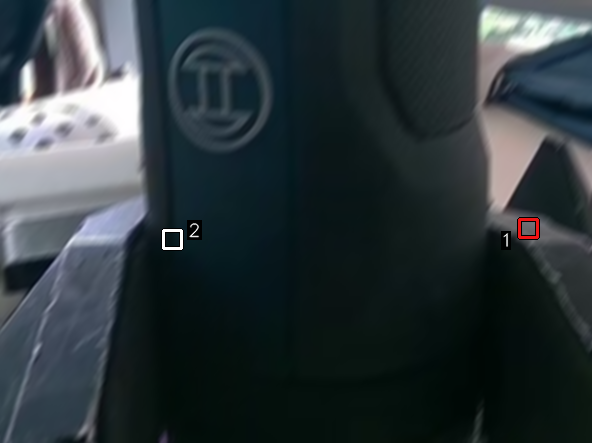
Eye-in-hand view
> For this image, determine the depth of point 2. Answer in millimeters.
77
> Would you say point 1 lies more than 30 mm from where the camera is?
Yes
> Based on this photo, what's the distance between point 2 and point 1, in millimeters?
38
